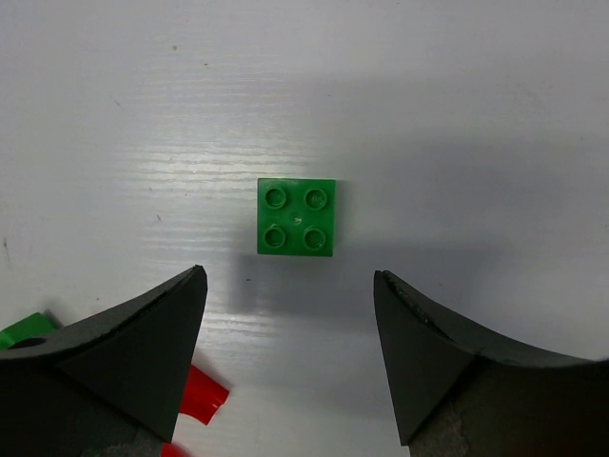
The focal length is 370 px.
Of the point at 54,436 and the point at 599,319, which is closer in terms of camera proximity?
the point at 54,436

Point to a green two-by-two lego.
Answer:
[296,217]

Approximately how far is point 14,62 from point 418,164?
0.189m

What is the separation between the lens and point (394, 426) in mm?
178

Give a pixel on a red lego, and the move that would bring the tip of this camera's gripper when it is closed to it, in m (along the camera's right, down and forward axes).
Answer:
[200, 395], offset (-0.043, 0.060, 0.025)

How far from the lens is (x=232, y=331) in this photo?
0.178 metres

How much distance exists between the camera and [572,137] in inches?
6.05

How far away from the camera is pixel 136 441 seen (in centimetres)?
8.9

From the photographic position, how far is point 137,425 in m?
0.089

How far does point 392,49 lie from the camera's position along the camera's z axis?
0.510 ft

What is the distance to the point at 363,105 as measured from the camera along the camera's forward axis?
159 mm

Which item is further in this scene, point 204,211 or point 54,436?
point 204,211

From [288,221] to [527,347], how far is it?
0.102 meters

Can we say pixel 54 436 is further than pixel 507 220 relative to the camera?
No

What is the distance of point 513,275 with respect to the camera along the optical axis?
163mm

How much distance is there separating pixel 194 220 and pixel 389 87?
0.105m

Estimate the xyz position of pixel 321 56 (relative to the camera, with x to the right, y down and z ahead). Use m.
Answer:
(0.008, -0.074, 0.158)

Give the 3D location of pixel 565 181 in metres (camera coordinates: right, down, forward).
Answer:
(0.111, -0.021, 0.156)

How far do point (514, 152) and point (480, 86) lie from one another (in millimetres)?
32
